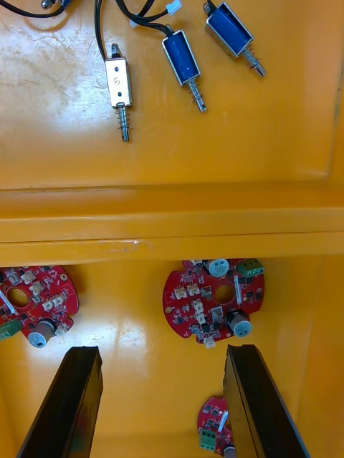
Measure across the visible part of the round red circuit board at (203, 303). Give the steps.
Actual size: about 9.0 cm
Opposite edges: (162, 304), (262, 302)
Apparent size = sqrt((262 - 162)^2 + (304 - 302)^2) = 100 px
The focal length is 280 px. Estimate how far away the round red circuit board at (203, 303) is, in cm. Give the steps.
Distance from the camera = focal length * actual size / apparent size = 280 * 9.0 / 100 = 25.2 cm
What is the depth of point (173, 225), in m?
0.162
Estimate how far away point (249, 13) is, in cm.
18.7
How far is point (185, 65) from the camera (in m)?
0.184
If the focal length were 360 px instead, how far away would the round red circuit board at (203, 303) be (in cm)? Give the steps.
Distance from the camera = focal length * actual size / apparent size = 360 * 9.0 / 100 = 32.4 cm
